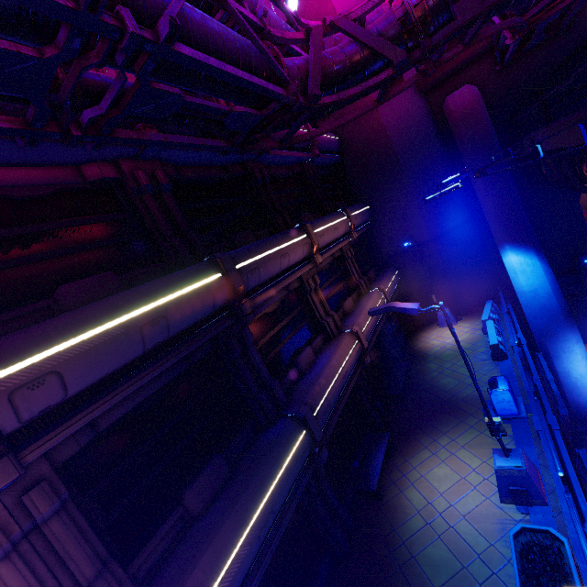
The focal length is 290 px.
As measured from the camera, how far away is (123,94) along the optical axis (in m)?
5.64

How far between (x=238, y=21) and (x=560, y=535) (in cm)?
1278

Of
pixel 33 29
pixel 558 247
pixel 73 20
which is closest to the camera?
pixel 73 20

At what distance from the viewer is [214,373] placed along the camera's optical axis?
25.3 feet

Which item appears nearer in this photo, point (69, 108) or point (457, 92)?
point (69, 108)

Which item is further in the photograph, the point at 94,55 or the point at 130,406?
the point at 130,406

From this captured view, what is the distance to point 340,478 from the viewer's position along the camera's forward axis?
10.4 metres

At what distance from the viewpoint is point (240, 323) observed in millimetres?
8305

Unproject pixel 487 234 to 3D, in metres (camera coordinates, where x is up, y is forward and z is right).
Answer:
(3.71, 18.42, 12.18)

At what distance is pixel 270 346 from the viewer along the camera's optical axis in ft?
31.8

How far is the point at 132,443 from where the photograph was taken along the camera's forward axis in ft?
18.9

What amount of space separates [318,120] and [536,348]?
1961 centimetres

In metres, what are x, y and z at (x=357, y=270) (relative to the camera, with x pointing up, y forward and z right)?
(1.32, 16.52, 3.59)

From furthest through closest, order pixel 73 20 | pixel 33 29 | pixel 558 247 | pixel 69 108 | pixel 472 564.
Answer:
pixel 558 247
pixel 472 564
pixel 69 108
pixel 33 29
pixel 73 20

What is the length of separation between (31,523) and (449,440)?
38.0 feet

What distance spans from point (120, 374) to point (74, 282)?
1.97 m

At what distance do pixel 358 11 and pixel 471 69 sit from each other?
11.2 m

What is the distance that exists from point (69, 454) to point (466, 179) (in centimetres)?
2160

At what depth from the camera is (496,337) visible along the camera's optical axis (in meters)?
13.6

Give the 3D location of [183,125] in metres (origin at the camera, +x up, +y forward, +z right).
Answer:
(4.12, 7.18, -2.68)

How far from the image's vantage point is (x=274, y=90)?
6.88 metres

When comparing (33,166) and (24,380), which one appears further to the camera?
(33,166)

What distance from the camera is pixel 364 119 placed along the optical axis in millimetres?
17828
